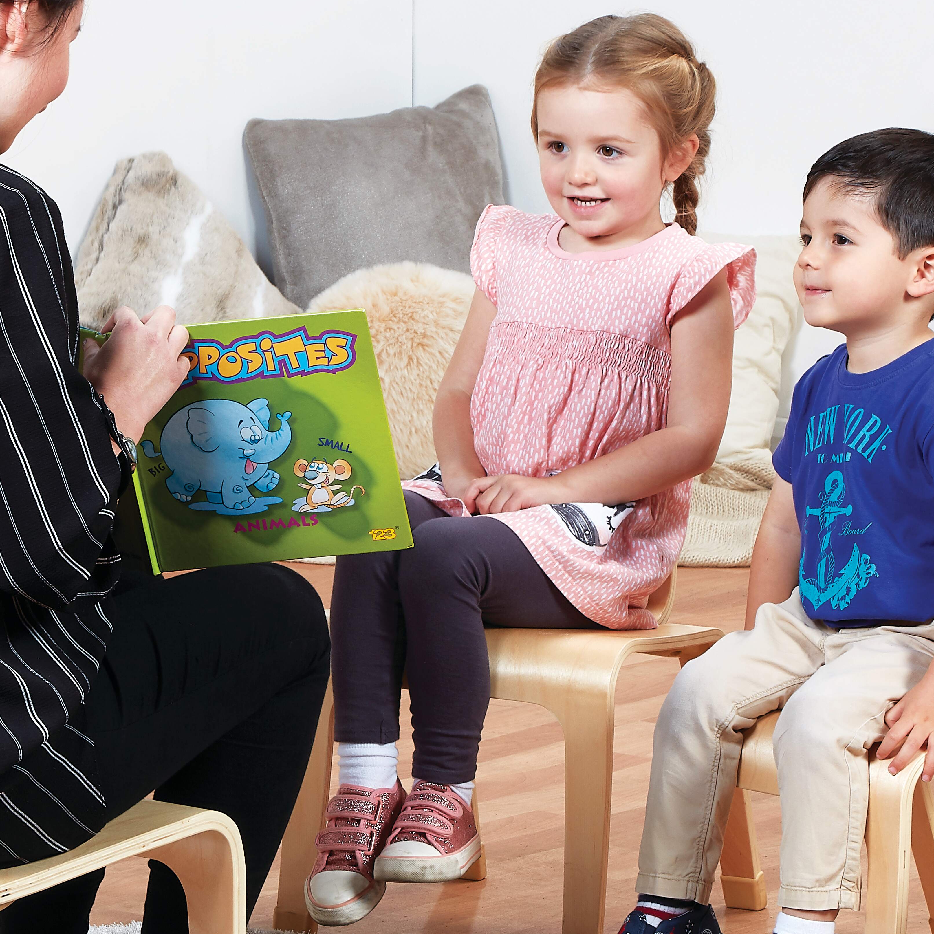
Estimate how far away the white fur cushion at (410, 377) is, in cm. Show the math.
Opposite edges: (402, 261), (402, 479)
Real size ≈ 37.5 cm
Apparent size = 479 − 261 = 218 px
Focal length ≈ 4930 px
Distance = focal length × real size ÷ apparent size = 4930 × 37.5 ÷ 218 = 848.1 cm
